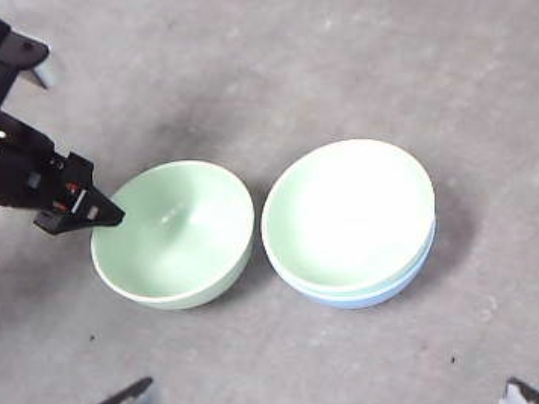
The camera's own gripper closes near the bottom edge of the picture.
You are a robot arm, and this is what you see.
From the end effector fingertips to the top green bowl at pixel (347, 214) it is 44.8 centimeters.
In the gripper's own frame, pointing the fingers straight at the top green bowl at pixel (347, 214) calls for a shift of 1.5 centimeters to the right and 9.6 centimeters down.
